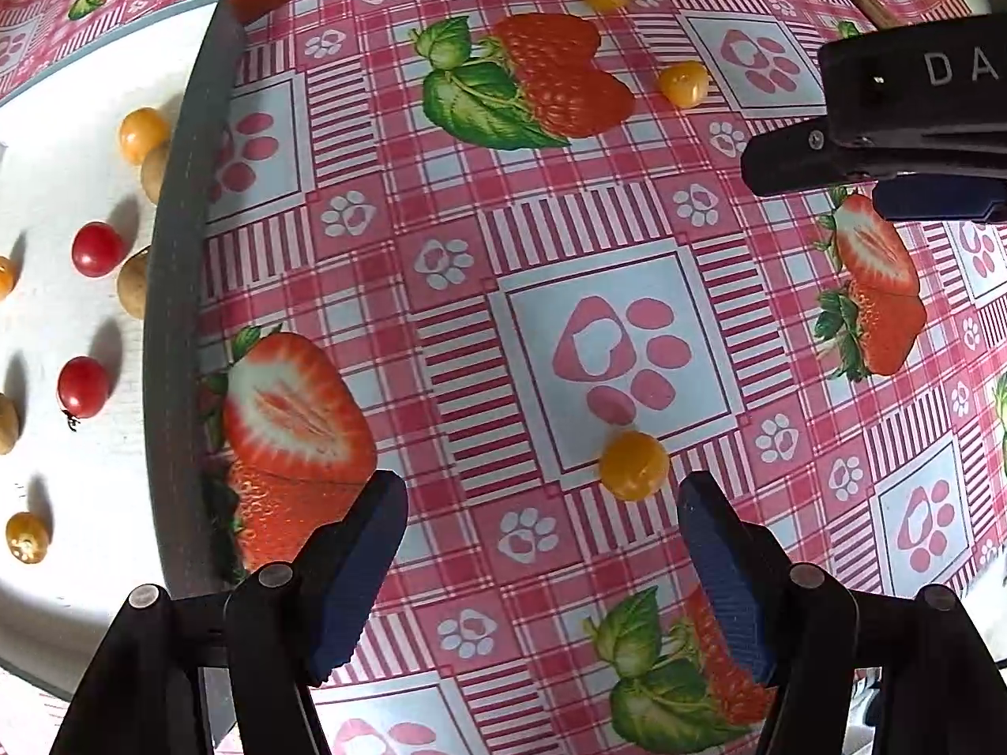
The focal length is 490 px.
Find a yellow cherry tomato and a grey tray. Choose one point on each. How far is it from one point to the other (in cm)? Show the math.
Yellow cherry tomato: pixel (634, 465), depth ≈ 14.3 cm
Grey tray: pixel (178, 254), depth ≈ 13.1 cm
Difference in the image plane ≈ 16.6 cm
Depth difference = 14.3 - 13.1 = 1.2 cm
Straight-line distance = sqrt(difference in the image plane^2 + depth difference^2) = sqrt(16.6^2 + 1.2^2) = 16.6 cm
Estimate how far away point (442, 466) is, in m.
0.151
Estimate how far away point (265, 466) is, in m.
0.143
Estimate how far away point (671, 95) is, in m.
0.177
